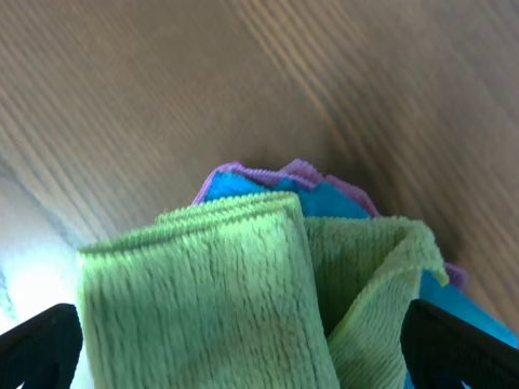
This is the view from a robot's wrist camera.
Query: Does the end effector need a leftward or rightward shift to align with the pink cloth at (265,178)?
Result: Confirmed: right.
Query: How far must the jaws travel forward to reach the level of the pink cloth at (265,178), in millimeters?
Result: 97 millimeters forward.
